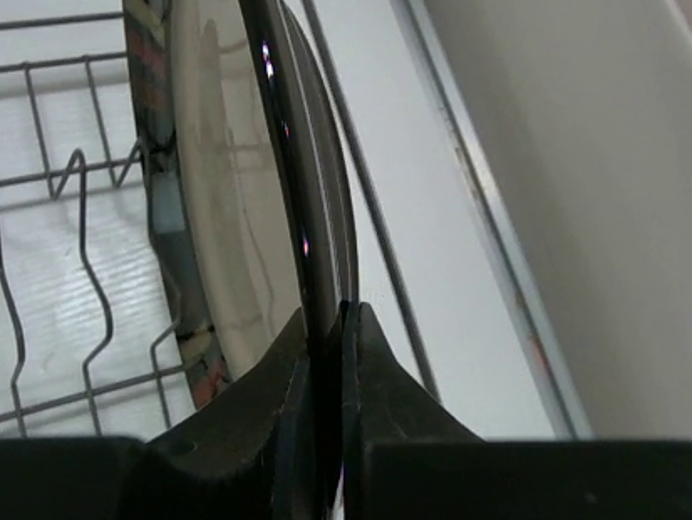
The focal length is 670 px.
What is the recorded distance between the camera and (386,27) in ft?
1.416

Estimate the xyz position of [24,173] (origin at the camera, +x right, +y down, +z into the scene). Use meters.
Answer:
(-0.169, -0.046, 0.348)

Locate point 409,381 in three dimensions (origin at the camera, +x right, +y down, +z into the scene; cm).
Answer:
(0.9, 1.8, 9.8)

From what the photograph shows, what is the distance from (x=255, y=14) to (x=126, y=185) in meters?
0.268

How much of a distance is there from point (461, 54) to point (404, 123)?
0.246ft

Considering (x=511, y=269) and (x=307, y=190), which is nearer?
(x=307, y=190)

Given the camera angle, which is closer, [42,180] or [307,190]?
[307,190]

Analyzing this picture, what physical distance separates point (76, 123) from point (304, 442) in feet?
1.086

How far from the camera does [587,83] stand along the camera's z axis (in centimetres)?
35.9

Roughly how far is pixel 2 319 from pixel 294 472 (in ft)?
1.019

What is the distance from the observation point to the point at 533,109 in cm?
40.1

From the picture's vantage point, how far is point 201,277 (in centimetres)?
25.9

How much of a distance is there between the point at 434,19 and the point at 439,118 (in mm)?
84

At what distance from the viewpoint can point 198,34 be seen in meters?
0.199

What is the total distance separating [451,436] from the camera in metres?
0.078

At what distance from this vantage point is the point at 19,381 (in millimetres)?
323

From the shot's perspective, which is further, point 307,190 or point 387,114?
point 387,114

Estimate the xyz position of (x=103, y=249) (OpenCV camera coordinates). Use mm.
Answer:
(-127, -6, 349)

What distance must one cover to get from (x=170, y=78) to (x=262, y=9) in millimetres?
126

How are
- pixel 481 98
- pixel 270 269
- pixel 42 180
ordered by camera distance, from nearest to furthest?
pixel 270 269 < pixel 42 180 < pixel 481 98

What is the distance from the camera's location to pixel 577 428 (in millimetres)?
401

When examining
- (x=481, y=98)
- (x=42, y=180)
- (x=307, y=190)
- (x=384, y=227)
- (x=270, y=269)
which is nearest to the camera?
(x=307, y=190)

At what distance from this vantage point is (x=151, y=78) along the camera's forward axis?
24.1cm
